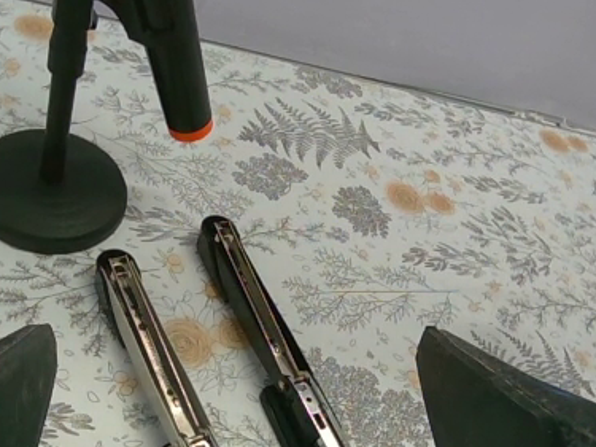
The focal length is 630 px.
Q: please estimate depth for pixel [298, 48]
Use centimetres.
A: 72.4 centimetres
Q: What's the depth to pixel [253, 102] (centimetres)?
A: 63.1 centimetres
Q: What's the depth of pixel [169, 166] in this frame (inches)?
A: 20.8 inches
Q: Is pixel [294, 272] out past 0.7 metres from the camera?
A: no
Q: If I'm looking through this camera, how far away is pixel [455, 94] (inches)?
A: 31.9 inches
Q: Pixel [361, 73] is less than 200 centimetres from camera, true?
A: yes
